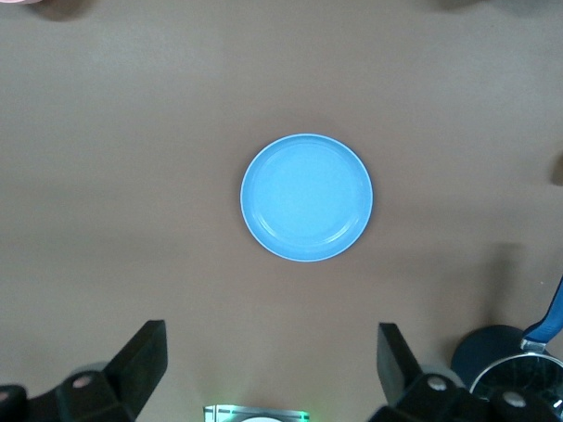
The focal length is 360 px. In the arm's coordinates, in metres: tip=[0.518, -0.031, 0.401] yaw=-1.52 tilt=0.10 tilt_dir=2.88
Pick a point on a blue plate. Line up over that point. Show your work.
Blue plate: at (306, 187)
Spot straight below the gripper: (297, 184)
Gap right in the picture: about 0.014 m
Gap up in the picture: about -0.006 m
Picture right, in the arm's axes = (cos(yaw), sin(yaw)) = (cos(-1.52), sin(-1.52)) = (0.051, -0.999)
Picture up, in the arm's axes = (-sin(yaw), cos(yaw)) = (0.999, 0.051)
Move = gap right * picture right + gap up * picture up = 0.014 * (0.051, -0.999) + (-0.006) * (0.999, 0.051) = (-0.005, -0.014) m
Target = tip + move = (0.518, -0.031) + (-0.005, -0.014) = (0.513, -0.045) m
Distance to move = sqrt((-0.005)^2 + (-0.014)^2) = 0.015 m
Lined up before the move (within 0.02 m)? 0.015 < 0.02, so yes
